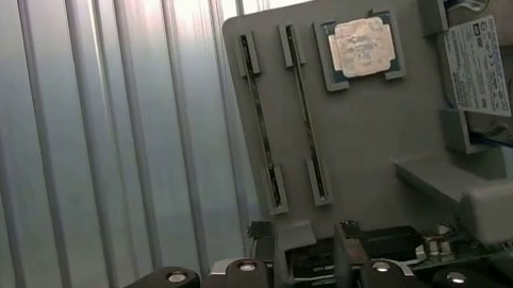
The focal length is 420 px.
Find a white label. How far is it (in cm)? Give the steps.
Pixel: (472, 44)
Edges: (467, 22), (485, 113)
Span in the image = sqrt((485 - 467)^2 + (113 - 22)^2) = 93 px
Real span: about 6.2 cm
Depth = focal length * real span / span in the image = 420 * 6.2 / 93 = 28.0 cm
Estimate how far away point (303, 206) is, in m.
0.341
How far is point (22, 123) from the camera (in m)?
0.351
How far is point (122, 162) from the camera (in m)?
0.353
